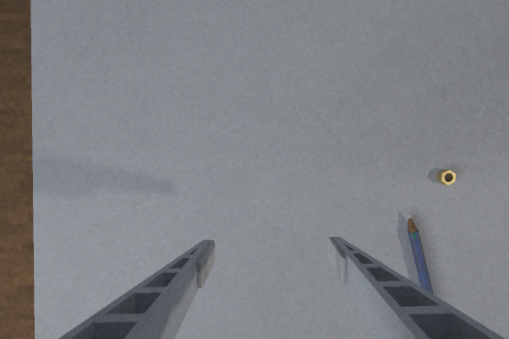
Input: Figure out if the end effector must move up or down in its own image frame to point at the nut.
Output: up
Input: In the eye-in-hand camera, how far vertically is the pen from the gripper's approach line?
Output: down by 4.5 centimeters
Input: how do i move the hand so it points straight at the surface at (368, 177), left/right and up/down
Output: right by 9.6 centimeters; up by 3.1 centimeters
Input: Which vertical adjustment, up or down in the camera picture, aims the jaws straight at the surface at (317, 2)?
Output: up
